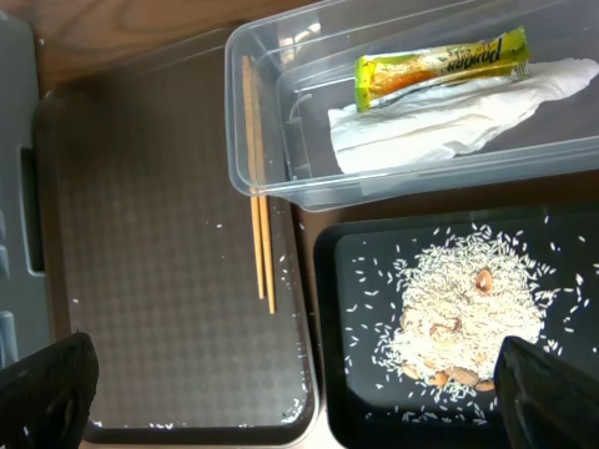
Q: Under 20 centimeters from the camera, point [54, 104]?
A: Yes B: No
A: B: No
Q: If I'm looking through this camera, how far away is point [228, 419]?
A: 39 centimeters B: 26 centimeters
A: A: 39 centimeters
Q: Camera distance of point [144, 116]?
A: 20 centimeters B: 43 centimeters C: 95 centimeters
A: B: 43 centimeters
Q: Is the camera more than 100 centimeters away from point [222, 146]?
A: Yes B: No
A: B: No
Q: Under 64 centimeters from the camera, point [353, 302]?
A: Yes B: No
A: A: Yes
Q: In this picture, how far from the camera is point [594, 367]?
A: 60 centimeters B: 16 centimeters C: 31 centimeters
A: C: 31 centimeters
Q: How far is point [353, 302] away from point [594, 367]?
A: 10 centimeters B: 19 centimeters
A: B: 19 centimeters
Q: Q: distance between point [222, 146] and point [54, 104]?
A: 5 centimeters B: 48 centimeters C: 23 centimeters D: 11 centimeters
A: C: 23 centimeters
